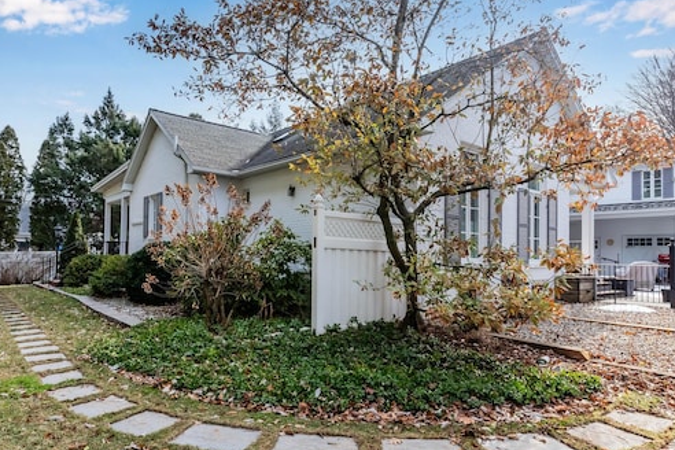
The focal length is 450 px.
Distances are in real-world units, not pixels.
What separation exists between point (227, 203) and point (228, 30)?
5.46 meters

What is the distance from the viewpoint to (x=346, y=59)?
6.11 m

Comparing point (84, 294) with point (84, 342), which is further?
point (84, 294)

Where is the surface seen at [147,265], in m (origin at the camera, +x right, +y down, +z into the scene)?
(-4.04, 0.86, 9.20)

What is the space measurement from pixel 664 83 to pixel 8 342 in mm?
27588

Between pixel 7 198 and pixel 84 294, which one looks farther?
pixel 7 198

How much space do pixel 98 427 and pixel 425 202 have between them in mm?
4199

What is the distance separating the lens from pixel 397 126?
5438 mm

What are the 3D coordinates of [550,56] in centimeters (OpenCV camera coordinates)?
(350, -278, 769)

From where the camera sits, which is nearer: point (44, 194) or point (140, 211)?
point (140, 211)

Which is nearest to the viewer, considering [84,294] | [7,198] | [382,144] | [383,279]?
[382,144]

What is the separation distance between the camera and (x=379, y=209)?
5.91 metres

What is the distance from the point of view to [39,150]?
24.8 m

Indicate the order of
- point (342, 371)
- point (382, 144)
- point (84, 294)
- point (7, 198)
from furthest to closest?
1. point (7, 198)
2. point (84, 294)
3. point (382, 144)
4. point (342, 371)

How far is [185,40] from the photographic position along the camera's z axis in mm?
5866

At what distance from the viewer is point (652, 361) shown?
18.8 ft

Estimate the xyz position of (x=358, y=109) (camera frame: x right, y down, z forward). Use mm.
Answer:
(232, -1325, 5162)

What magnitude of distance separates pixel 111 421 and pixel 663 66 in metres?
27.5

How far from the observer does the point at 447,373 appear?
4.40 metres

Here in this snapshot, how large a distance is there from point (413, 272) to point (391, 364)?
4.23 ft

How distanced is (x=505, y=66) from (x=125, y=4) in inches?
262

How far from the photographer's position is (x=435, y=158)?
219 inches

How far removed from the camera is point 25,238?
27.1 m
